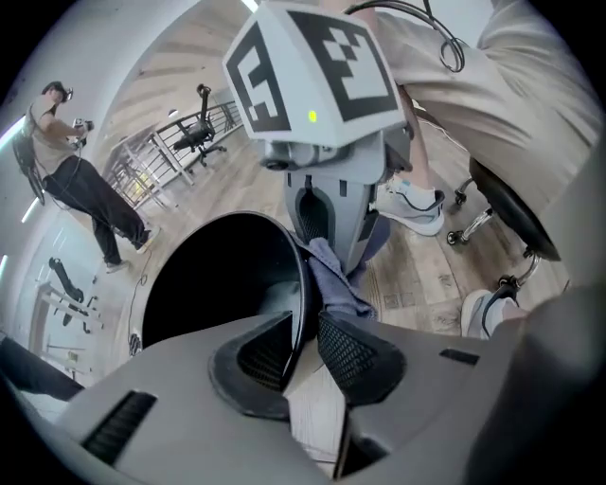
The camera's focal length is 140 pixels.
Depth reading at the spot at column 394, row 248? Answer in a sentence.
=> Relative to the camera, the spot at column 394, row 248 sits at a depth of 13.3 inches.
Could you check which is nearer to the camera, the spot at column 426, row 188 or the spot at column 393, row 154? Answer in a sentence.
=> Between the spot at column 393, row 154 and the spot at column 426, row 188, the nearer to the camera turns out to be the spot at column 393, row 154.
Compared to the spot at column 258, row 133, how much farther from the lens is the spot at column 410, row 309? Answer in a sentence.
=> Relative to the camera, the spot at column 410, row 309 is deeper than the spot at column 258, row 133 by 6.9 inches.
Which is the closer of the two, the spot at column 271, row 192 or the spot at column 402, row 176? Answer in a sentence.
=> When the spot at column 271, row 192 and the spot at column 402, row 176 are compared by distance to the camera, the closer is the spot at column 402, row 176.
Give an estimate of the distance between the spot at column 393, row 154 and the spot at column 426, row 188. Answer in a sentence.
=> In the real scene, the spot at column 393, row 154 and the spot at column 426, row 188 are separated by 12.5 inches, point to point.
How far do you reckon the spot at column 258, row 133 is from the spot at column 410, row 309? Answer in a sentence.
=> The 3D distance between the spot at column 258, row 133 and the spot at column 410, row 309 comes to 15.0 inches.
